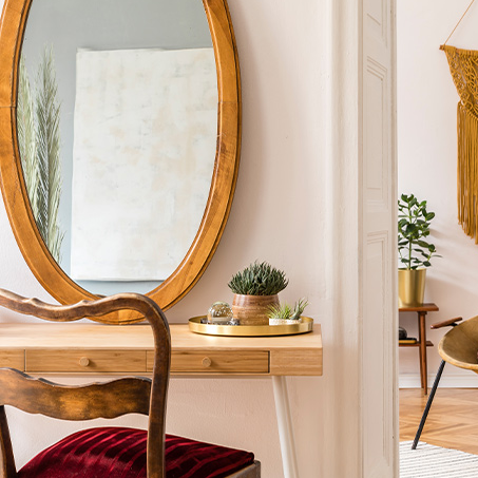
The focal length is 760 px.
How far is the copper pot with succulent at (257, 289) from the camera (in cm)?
219.5
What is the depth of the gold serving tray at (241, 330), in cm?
214.8
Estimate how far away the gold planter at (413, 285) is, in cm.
470.3
